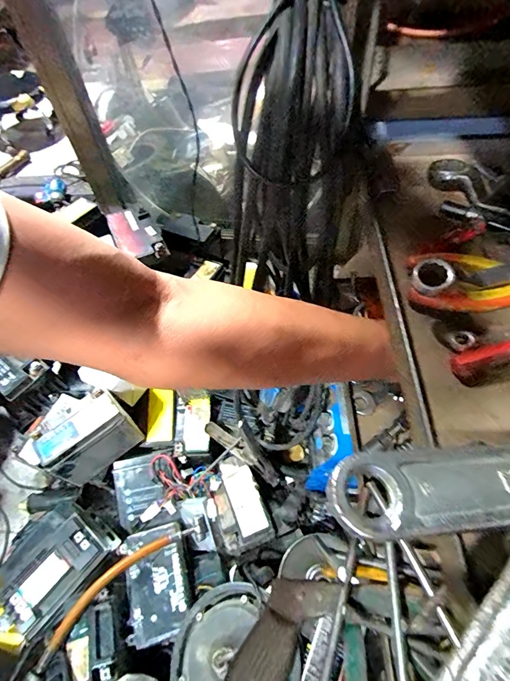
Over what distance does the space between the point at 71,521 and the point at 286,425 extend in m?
0.41

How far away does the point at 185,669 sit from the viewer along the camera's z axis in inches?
18.94

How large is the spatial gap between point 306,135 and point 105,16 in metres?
1.47

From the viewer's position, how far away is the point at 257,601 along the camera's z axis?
1.664 feet

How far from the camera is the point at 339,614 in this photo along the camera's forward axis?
0.29m

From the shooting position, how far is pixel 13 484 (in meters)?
0.74

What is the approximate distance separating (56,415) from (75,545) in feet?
0.79

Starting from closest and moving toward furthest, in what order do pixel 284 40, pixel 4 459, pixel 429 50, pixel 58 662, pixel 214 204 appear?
pixel 284 40 < pixel 429 50 < pixel 58 662 < pixel 4 459 < pixel 214 204

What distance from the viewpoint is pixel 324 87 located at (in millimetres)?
288

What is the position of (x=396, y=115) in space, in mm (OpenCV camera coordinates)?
(146, -231, 372)

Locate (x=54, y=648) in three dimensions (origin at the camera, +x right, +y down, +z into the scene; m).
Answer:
(-0.266, 0.408, 0.480)

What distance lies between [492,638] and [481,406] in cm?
13.4

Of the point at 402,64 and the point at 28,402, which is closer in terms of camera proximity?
the point at 402,64

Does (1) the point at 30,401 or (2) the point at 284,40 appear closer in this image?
(2) the point at 284,40

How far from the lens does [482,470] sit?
17.5cm

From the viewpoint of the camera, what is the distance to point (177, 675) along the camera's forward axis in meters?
0.48

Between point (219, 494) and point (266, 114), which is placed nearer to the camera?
point (266, 114)

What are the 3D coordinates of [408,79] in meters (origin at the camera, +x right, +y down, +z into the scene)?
(0.132, -0.224, 0.310)

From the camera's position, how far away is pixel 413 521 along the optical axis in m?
0.16

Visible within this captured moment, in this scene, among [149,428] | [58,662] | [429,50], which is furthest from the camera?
[149,428]

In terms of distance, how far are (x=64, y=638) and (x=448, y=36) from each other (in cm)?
79.4

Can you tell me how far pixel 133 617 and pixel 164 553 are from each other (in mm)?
88

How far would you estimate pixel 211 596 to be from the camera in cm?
53.8
